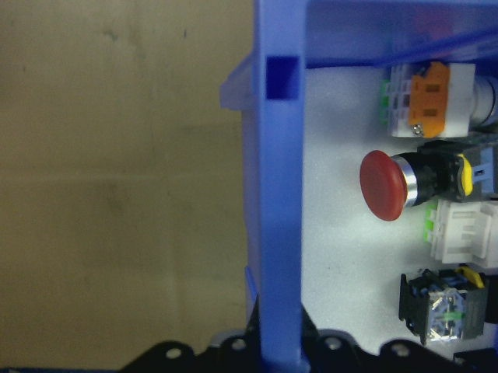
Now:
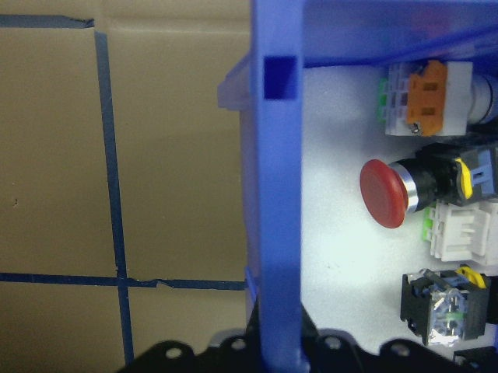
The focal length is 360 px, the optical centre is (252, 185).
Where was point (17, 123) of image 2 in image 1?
out of view
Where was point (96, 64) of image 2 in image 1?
out of view
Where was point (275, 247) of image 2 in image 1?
moved
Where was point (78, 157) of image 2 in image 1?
out of view
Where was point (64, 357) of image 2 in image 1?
out of view
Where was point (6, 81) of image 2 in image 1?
out of view
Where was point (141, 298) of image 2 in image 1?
out of view
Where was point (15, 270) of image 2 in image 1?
out of view
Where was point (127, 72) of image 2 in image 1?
out of view
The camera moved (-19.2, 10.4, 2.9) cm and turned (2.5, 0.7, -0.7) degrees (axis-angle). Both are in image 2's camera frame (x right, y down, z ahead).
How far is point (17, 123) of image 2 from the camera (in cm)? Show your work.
Same point in image 1: out of view, so can't triangulate
Estimated depth ≈ 31.9 cm
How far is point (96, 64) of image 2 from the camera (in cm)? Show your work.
Same point in image 1: out of view, so can't triangulate
Estimated depth ≈ 30.4 cm
